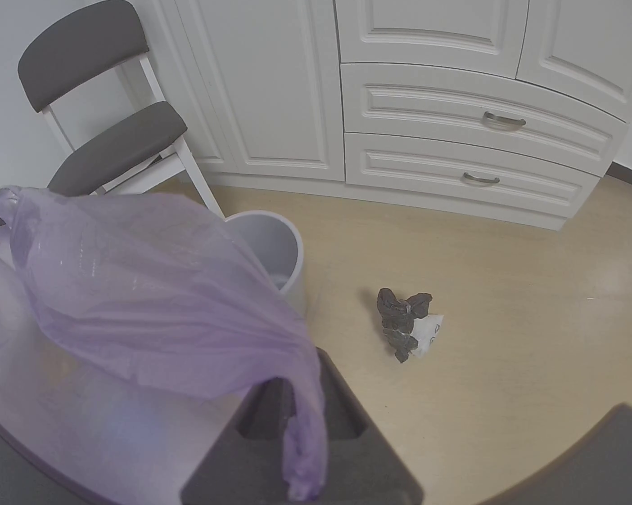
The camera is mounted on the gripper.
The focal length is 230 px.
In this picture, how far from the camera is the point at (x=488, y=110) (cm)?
The camera is 41.6 cm from the point at (x=488, y=110).
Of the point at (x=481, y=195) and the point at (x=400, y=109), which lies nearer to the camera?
It's the point at (x=400, y=109).
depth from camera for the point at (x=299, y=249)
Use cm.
40.6 cm, roughly.
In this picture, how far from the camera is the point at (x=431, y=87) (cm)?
It's 41.8 cm away.
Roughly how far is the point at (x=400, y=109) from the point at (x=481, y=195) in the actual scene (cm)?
It's about 36.8 cm.
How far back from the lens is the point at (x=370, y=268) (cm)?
Close to 64.3 cm.
